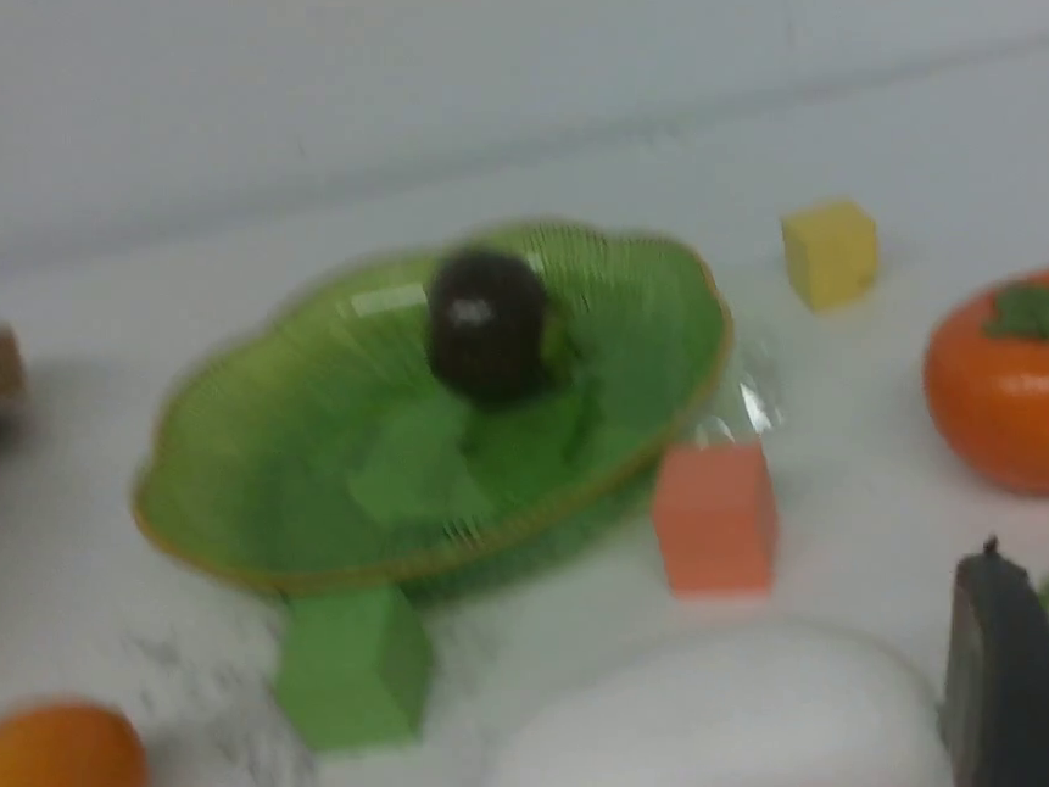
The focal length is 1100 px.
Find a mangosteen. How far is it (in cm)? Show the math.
Pixel: (496, 328)
Edges: (495, 251), (495, 406)
Size in the image = 406 - 251 = 155 px
Physical size ≈ 6.8 cm
Depth = focal length * physical size / size in the image = 1100 * 6.8 / 155 = 48.3 cm
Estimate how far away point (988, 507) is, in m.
0.390
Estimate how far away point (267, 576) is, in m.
0.381
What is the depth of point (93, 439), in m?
0.563
